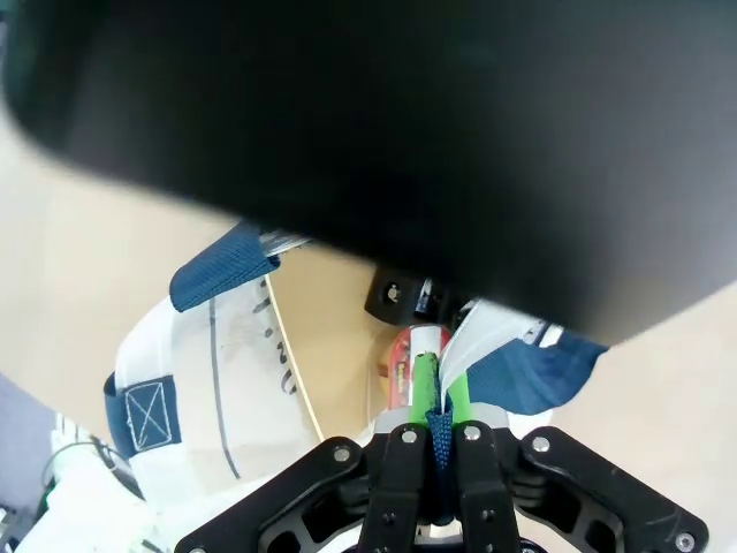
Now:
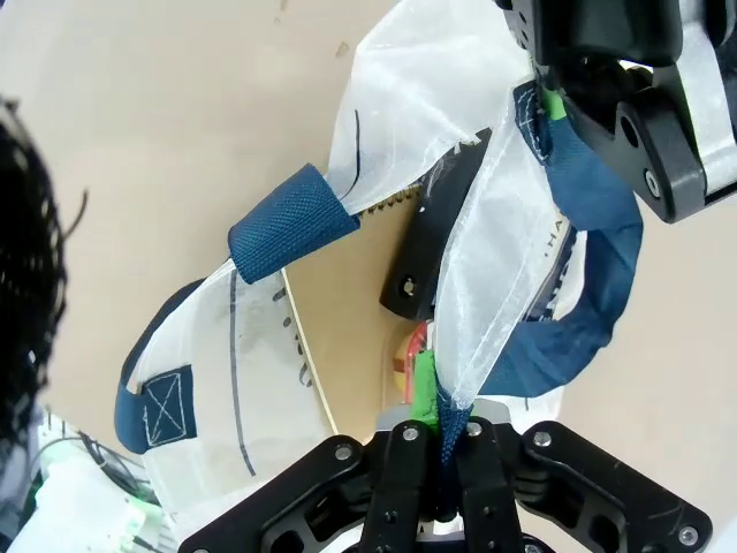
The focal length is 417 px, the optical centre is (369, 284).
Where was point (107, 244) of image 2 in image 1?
[114, 262]
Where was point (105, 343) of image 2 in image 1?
[115, 356]
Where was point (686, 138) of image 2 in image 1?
moved
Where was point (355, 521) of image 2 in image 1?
on the gripper
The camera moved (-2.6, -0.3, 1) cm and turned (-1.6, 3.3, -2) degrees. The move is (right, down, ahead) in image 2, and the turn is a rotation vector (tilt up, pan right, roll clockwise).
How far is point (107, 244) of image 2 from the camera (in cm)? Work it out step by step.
Match in image 1: (114, 262)
Lens distortion: too large to triangulate
Depth ≈ 29.0 cm
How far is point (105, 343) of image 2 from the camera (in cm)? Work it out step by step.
Match in image 1: (115, 356)
Lens distortion: too large to triangulate
Depth ≈ 31.2 cm
